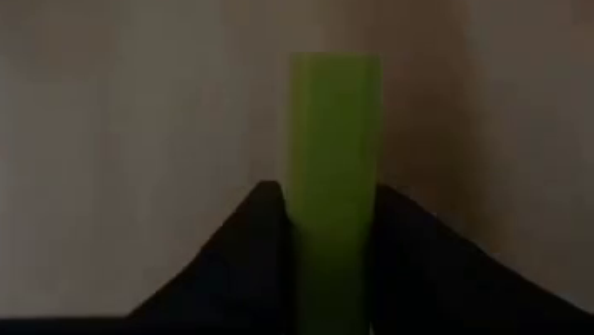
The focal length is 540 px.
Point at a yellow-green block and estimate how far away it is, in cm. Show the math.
Position in the image: (330, 205)
Edges: (294, 232), (369, 236)
Apparent span = √((369 - 294)² + (236 - 232)²) = 75 px
True span ≈ 1.2 cm
Depth = focal length × true span / apparent span = 540 × 1.2 / 75 = 8.6 cm
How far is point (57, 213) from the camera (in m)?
0.142
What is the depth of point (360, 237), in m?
0.087
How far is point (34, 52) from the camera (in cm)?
14.7
